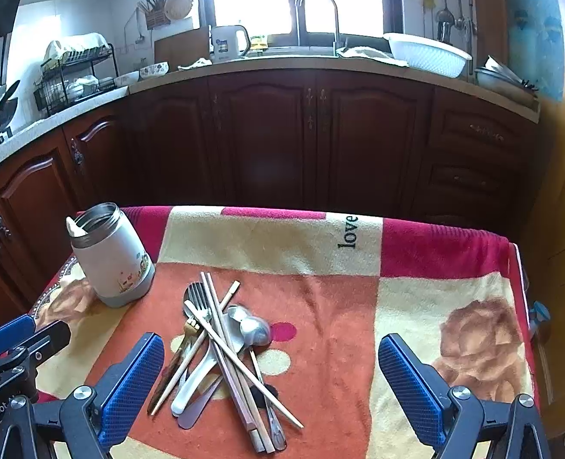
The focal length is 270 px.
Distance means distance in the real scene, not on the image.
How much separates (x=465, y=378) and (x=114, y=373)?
33.5 centimetres

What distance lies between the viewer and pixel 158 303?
1.096ft

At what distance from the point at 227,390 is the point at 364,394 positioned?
5.69 inches

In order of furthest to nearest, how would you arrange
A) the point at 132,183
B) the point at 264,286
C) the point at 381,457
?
the point at 132,183 → the point at 264,286 → the point at 381,457

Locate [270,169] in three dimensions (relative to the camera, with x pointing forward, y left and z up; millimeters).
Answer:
(1078, 48, 246)

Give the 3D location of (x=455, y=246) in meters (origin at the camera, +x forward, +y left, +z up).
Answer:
(0.343, -0.263, -0.017)

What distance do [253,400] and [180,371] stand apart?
0.092 meters

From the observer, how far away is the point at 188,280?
36.5 centimetres

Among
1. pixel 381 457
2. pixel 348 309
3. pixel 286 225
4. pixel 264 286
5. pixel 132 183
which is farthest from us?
pixel 132 183

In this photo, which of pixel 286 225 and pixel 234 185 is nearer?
pixel 286 225

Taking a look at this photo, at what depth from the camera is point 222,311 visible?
0.994 ft

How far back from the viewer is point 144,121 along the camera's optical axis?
1021mm

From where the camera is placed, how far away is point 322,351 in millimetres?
274

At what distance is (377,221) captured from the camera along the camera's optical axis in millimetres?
375

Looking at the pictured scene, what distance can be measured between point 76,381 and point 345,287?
0.382 m

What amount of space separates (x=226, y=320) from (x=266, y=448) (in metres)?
0.157

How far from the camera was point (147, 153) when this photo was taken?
3.667ft

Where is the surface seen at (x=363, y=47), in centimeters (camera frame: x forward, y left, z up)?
(77.2, -30.0, 66.9)

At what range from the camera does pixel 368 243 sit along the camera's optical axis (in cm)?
36.2

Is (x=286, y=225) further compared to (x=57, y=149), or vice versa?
(x=57, y=149)

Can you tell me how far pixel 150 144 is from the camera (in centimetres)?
108.8

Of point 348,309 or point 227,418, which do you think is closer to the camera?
point 227,418

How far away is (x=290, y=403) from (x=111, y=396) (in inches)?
8.41
